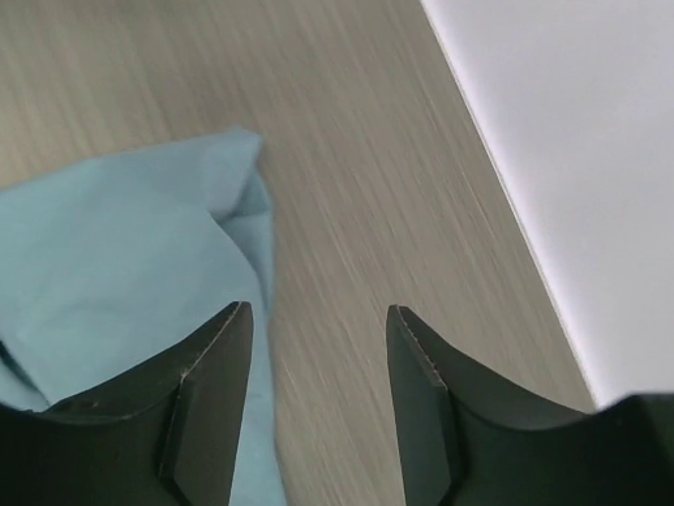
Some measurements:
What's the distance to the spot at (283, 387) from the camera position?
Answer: 43.7cm
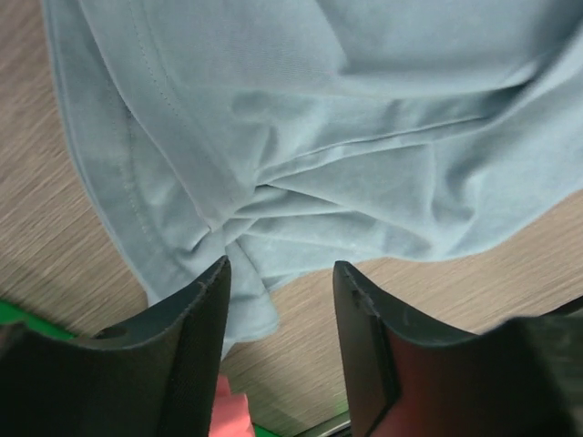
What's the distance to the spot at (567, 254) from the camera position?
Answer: 27.9cm
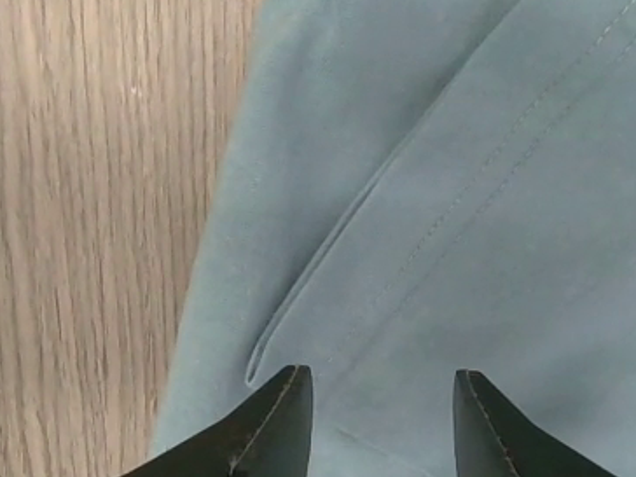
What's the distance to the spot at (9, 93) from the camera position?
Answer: 17.3cm
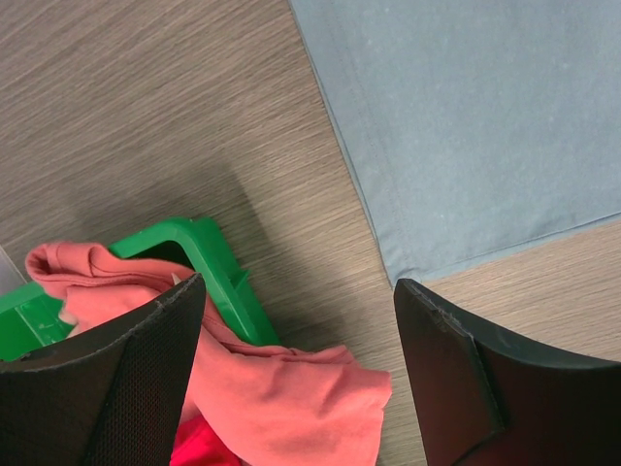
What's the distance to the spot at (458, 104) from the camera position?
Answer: 23.8cm
